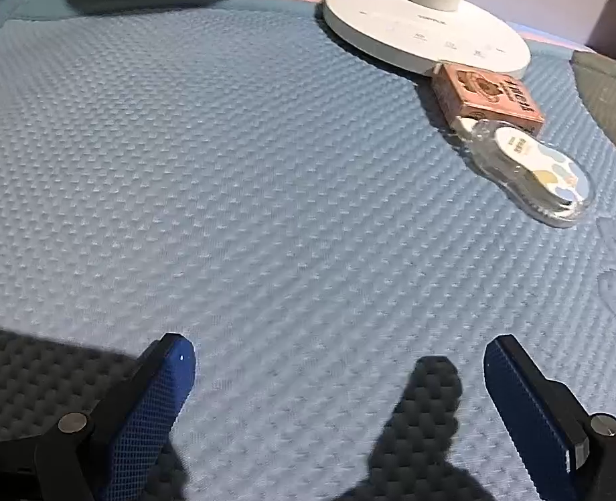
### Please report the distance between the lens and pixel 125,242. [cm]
It's 14.1 centimeters away.

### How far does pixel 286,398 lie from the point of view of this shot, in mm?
Roughly 118 millimeters from the viewpoint.

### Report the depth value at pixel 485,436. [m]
0.114 meters from the camera.

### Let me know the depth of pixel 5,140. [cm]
Estimated at 16.3 centimeters.

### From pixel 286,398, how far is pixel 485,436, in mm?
That's roughly 64 millimeters.

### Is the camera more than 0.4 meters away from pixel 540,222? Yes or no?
no

